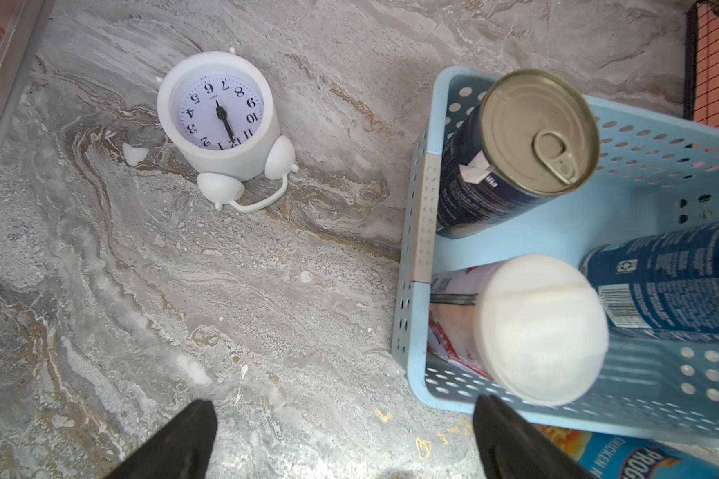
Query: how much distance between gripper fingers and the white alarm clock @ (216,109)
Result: 0.220 m away.
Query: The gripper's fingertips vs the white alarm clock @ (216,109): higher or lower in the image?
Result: The gripper's fingertips are lower in the image.
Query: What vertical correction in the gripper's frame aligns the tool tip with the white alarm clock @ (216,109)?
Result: Move 0.083 m up.
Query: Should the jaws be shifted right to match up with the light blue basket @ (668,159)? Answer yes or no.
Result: Yes.
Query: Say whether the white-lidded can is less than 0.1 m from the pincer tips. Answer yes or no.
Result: Yes.
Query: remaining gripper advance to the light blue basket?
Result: Approx. 0.179 m.
